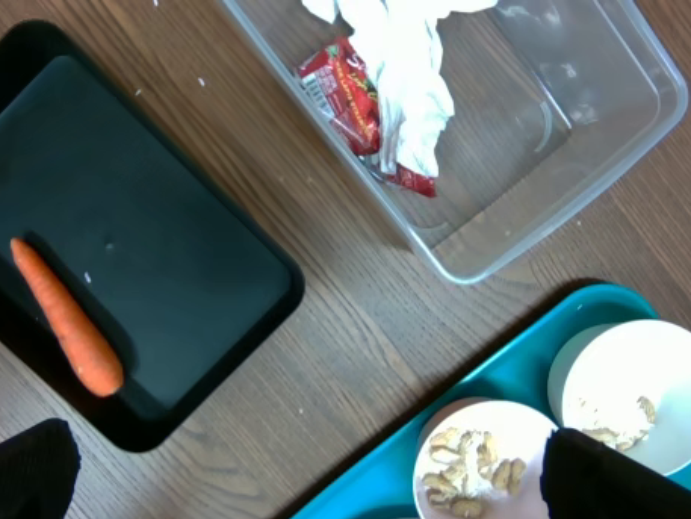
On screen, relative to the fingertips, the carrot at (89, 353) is higher.
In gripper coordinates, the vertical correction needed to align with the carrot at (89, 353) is 14.0 centimetres down.
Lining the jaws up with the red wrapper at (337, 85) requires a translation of 1.9 centimetres to the right and 3.9 centimetres up.
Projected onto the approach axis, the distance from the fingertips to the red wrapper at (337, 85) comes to 30.2 centimetres.
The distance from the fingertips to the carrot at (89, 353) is 31.5 centimetres.
